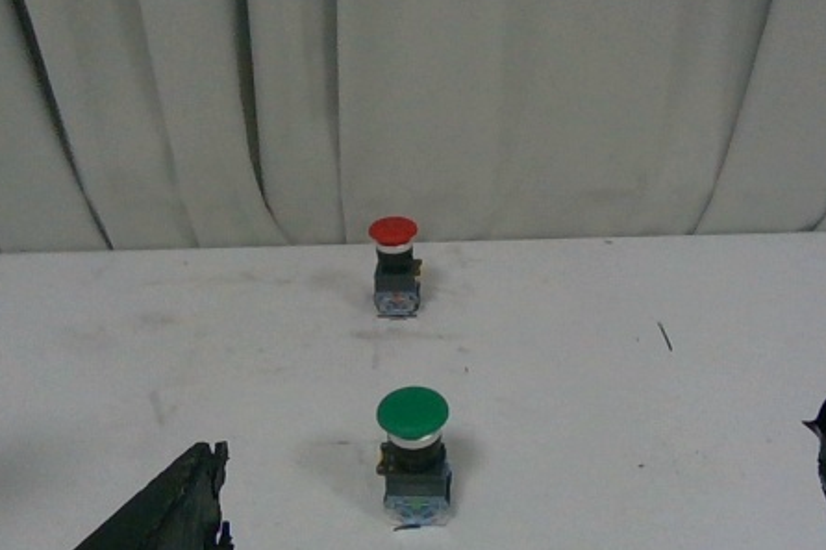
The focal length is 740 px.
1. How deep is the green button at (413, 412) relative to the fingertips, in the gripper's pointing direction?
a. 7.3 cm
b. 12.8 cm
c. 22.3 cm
c.
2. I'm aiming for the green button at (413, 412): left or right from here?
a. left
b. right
a.
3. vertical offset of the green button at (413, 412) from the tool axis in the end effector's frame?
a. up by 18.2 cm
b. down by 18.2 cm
b.
